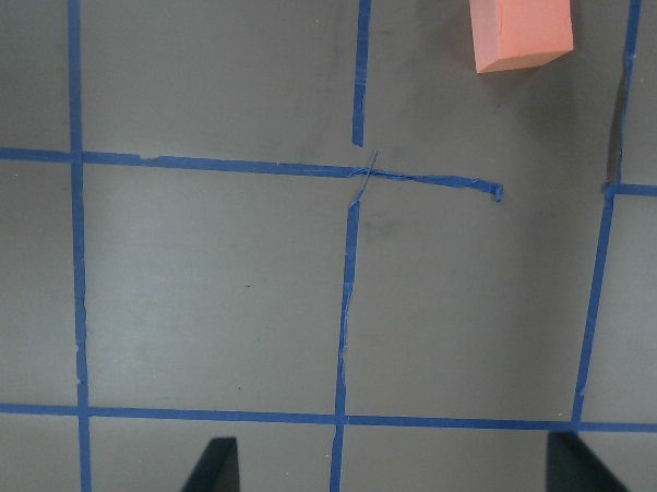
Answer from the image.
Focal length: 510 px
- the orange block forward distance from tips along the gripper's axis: 251 mm
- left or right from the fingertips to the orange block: right
